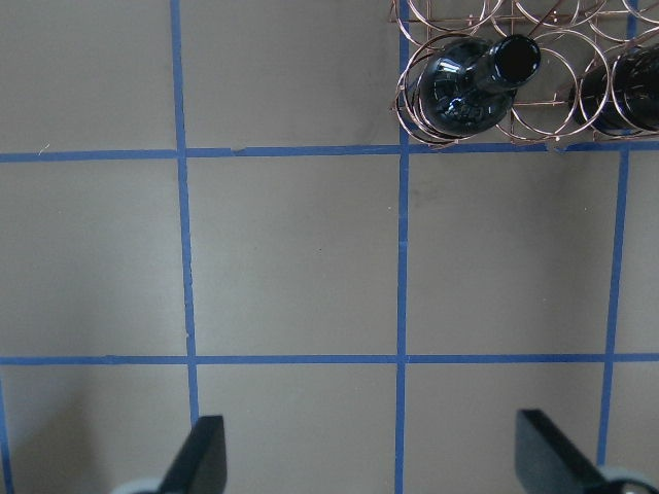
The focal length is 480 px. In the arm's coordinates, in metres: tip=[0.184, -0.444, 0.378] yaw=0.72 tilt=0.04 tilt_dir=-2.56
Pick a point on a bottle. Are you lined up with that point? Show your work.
Bottle: pixel (470, 81)
Going straight down, the gripper lands at: (355, 268)
Error right in the picture ≈ 0.076 m
Error up in the picture ≈ 0.154 m
Picture right, in the arm's axes = (cos(yaw), sin(yaw)) = (cos(0.72), sin(0.72)) = (0.752, 0.659)
Picture up, in the arm's axes = (-sin(yaw), cos(yaw)) = (-0.659, 0.752)
Move = error right × picture right + error up × picture up = 0.076 × (0.752, 0.659) + 0.154 × (-0.659, 0.752) = (-0.044, 0.166) m
Target = tip + move = (0.184, -0.444) + (-0.044, 0.166) = (0.140, -0.278) m
Distance to move = √((-0.044)² + 0.166²) = 0.172 m
Lined up (within 0.02 m)? 0.172 ≥ 0.02, so no
